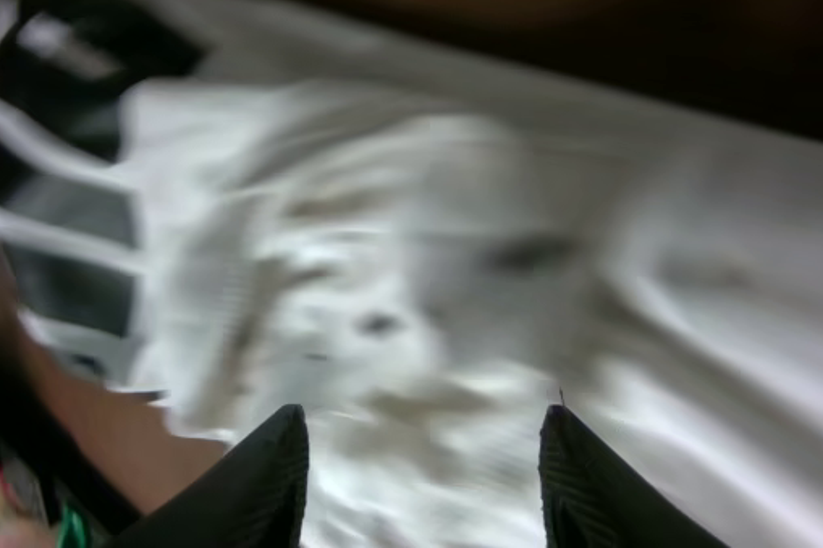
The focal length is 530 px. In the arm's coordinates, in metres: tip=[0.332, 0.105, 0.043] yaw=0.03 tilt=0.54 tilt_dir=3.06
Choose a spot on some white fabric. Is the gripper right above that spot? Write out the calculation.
White fabric: at (723, 316)
Going straight down, the gripper lands at: (520, 338)
Offset right in the picture ≈ 0.042 m
Offset up in the picture ≈ 0.015 m
Picture right, in the arm's axes = (cos(yaw), sin(yaw)) = (cos(0.03), sin(0.03)) = (1.000, 0.030)
Picture up, in the arm's axes = (-sin(yaw), cos(yaw)) = (-0.030, 1.000)
Move = offset right × picture right + offset up × picture up = 0.042 × (1.000, 0.030) + 0.015 × (-0.030, 1.000) = (0.042, 0.016) m
Goal = tip + move = (0.332, 0.105) + (0.042, 0.016) = (0.374, 0.121) m
Length of the move = √(0.042² + 0.016²) = 0.045 m
Lined up (within 0.02 m)? 0.045 ≥ 0.02, so no
